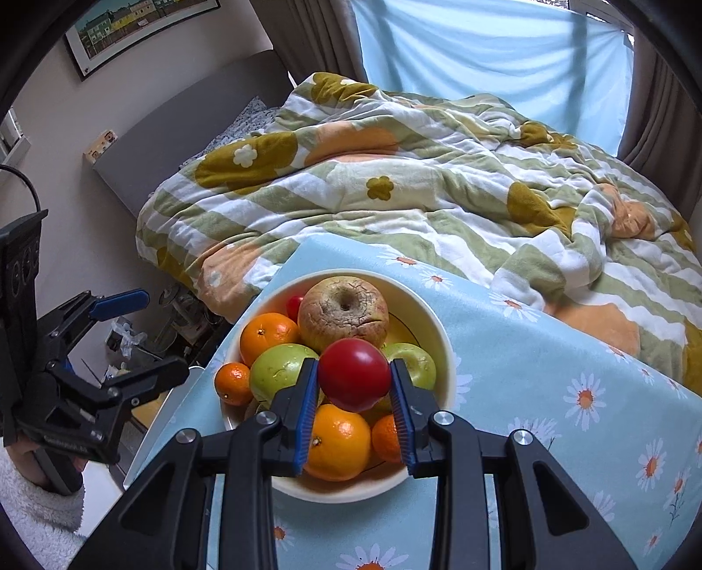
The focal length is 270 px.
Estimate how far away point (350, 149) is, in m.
0.66
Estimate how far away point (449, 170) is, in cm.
55.3
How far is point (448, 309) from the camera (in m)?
0.24
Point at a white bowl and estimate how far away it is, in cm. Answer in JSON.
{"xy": [408, 307], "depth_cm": 22.1}
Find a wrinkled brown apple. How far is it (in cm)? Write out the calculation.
Location: (342, 307)
Endpoints: (298, 318), (387, 309)
Size in the image = sqrt((387 - 298)^2 + (318 - 309)^2) = 89 px
Real size ≈ 6.7 cm
Distance from the camera = focal length * real size / size in the image = 270 * 6.7 / 89 = 20.3 cm
